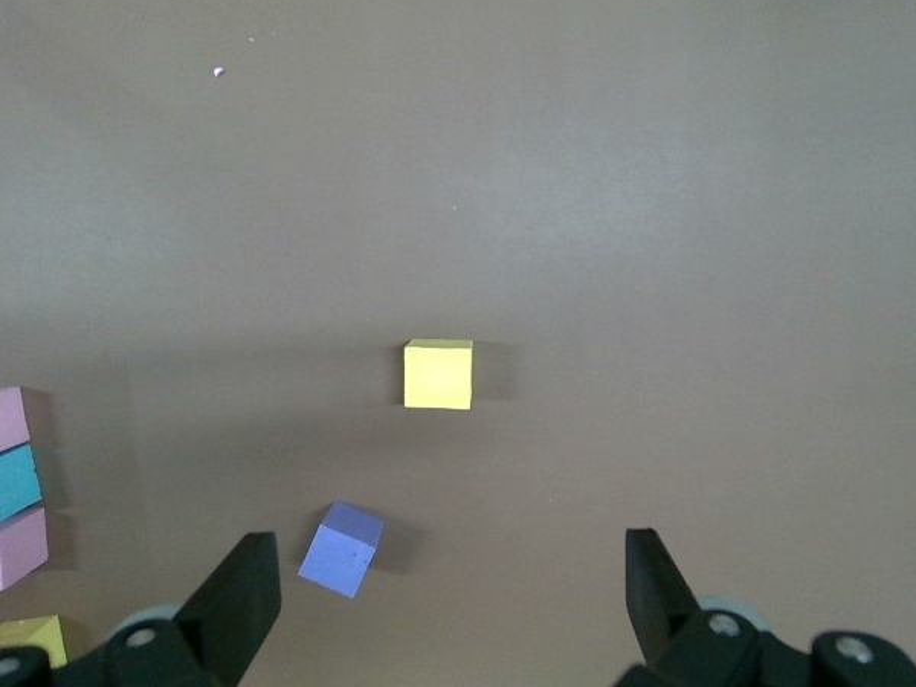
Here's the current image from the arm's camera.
<question>How far must you still advance to be level with the yellow cube at pixel column 435, row 362 (cm)? Round it.</question>
<answer>40 cm.</answer>
<question>Do we move right or left to line up with the yellow cube at pixel column 435, row 362?</question>
<answer>Left.</answer>
